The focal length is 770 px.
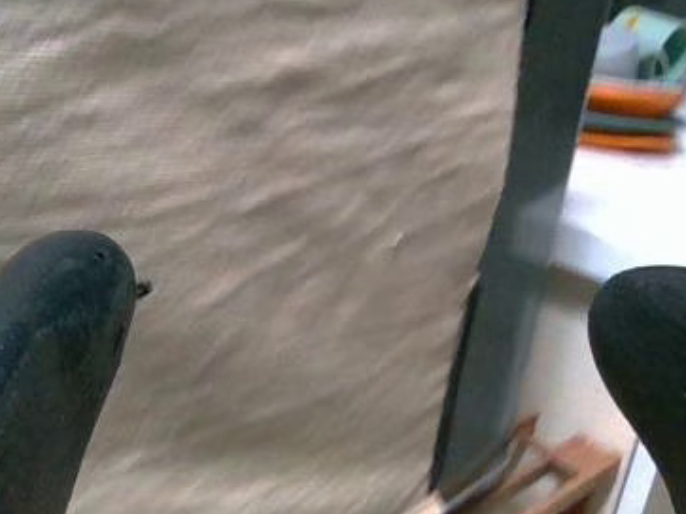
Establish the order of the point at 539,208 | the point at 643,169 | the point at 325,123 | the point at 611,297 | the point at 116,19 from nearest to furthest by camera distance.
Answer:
the point at 611,297 < the point at 116,19 < the point at 325,123 < the point at 539,208 < the point at 643,169

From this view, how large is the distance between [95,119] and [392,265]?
0.497ft

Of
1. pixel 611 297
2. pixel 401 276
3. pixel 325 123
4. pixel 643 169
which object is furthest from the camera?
pixel 643 169

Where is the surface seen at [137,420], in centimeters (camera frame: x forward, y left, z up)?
(25.1, 6.9, -5.5)

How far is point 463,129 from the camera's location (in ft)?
1.065

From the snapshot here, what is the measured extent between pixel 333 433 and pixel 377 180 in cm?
11.4

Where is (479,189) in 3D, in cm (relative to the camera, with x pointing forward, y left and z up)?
(34.7, -6.1, 3.1)

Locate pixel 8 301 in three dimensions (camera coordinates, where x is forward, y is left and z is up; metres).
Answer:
(0.073, 0.033, -0.004)

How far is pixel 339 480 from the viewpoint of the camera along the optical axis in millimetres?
345

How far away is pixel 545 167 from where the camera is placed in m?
0.388

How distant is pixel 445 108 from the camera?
311 mm

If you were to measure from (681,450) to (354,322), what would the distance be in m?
0.229

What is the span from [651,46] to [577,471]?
49.1cm

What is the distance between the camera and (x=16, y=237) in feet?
0.656

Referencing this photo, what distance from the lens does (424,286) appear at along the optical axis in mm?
342

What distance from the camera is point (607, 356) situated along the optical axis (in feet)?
0.332

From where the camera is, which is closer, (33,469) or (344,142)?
(33,469)

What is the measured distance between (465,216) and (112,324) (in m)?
0.268

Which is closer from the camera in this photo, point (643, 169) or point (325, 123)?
point (325, 123)

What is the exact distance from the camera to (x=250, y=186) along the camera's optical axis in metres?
0.250

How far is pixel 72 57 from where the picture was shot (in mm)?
195

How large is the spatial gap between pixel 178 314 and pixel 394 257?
0.106 metres

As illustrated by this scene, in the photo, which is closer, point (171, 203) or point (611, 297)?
point (611, 297)
